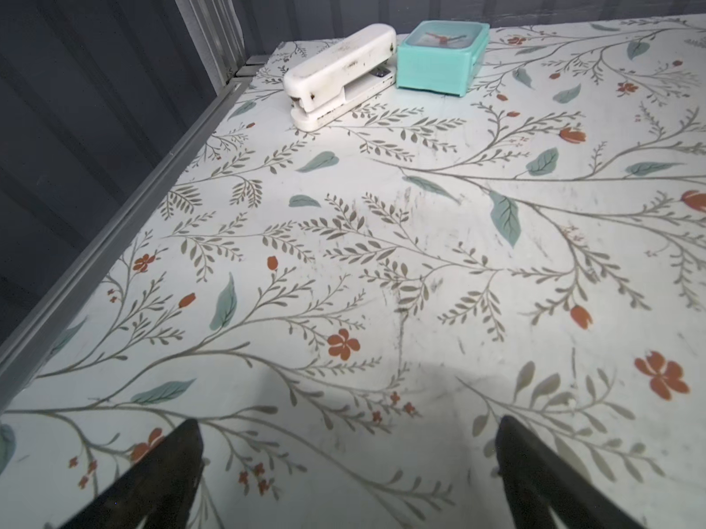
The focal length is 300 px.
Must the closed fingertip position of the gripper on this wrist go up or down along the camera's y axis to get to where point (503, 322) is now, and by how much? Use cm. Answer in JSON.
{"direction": "up", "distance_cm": 2.6}

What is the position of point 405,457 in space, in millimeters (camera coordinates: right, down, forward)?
(20, 68, 112)

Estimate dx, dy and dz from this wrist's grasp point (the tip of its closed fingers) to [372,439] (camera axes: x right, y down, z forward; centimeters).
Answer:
(0.9, 1.4, 2.1)

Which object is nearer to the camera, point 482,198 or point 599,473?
point 599,473

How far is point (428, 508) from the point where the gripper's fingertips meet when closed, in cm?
4.1

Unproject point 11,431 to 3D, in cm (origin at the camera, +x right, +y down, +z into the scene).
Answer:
(-15.9, 7.3, 13.4)

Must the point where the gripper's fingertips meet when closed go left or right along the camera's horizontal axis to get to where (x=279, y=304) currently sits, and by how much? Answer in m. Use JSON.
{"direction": "left", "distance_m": 0.037}

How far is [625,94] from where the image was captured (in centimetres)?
21.8

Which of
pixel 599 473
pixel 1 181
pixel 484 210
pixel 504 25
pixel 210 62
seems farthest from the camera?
pixel 210 62

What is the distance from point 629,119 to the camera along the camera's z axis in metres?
0.203

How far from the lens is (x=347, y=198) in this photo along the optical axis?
0.195 metres

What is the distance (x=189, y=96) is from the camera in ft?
1.100

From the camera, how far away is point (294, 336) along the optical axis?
145 millimetres

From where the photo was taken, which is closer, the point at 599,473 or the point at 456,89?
the point at 599,473

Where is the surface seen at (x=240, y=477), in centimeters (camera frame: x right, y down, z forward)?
(-4.4, 7.8, 11.4)

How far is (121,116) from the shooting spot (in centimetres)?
27.1

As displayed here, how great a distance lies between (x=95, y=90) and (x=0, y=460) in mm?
260

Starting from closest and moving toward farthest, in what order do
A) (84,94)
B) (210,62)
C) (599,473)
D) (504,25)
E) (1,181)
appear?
(599,473) < (1,181) < (84,94) < (504,25) < (210,62)

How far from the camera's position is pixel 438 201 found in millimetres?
183

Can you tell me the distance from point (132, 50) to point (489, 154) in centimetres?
33.0

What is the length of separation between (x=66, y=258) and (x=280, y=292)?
213mm

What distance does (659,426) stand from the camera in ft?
0.359

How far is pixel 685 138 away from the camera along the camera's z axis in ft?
0.611

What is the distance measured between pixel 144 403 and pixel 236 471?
0.184 ft

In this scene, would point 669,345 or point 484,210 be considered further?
point 484,210

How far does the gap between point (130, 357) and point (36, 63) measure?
0.744ft
